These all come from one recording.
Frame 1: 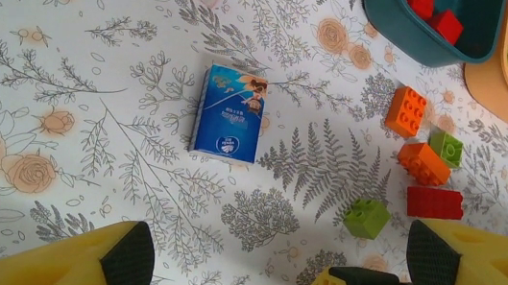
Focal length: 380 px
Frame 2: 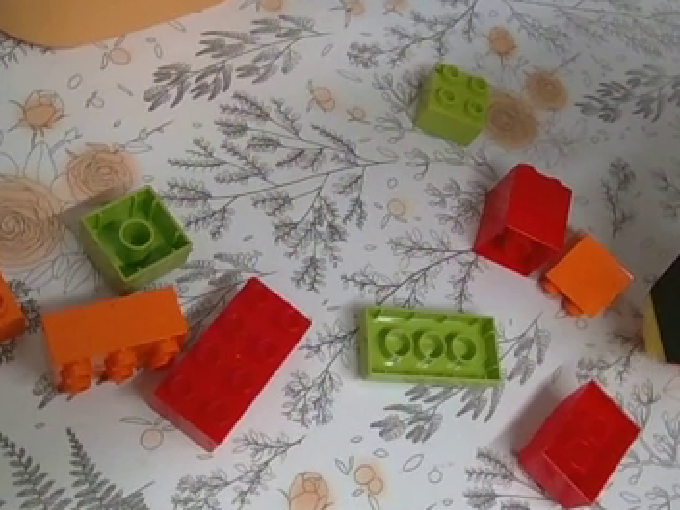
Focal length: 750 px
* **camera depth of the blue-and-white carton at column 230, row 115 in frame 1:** 30.6 cm
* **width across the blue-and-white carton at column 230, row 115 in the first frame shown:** 5.3 cm
